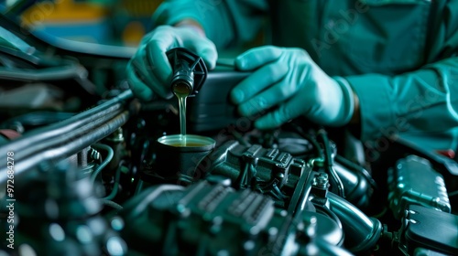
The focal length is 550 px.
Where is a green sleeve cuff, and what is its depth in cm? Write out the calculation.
Position in the image: (374, 105)
Endpoints: (368, 74), (380, 135)
Span in pixels = √((380 - 368)² + (135 - 74)²) = 62 px
Actual span ≈ 10.2 cm
Depth = focal length × actual span / span in pixels = 550 × 10.2 / 62 = 90.5 cm
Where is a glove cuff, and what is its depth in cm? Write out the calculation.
Position in the image: (344, 102)
Endpoints: (344, 79), (344, 124)
Span in pixels = 124 - 79 = 45 px
Actual span ≈ 7.3 cm
Depth = focal length × actual span / span in pixels = 550 × 7.3 / 45 = 89.2 cm
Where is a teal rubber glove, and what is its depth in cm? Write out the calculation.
Position in the image: (289, 89)
Endpoints: (235, 66), (354, 105)
Span in pixels = √((354 - 235)² + (105 - 66)²) = 125 px
Actual span ≈ 18.5 cm
Depth = focal length × actual span / span in pixels = 550 × 18.5 / 125 = 81.4 cm
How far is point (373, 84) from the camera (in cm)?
89.3
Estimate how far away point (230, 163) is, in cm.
60.2
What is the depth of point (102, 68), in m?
0.964
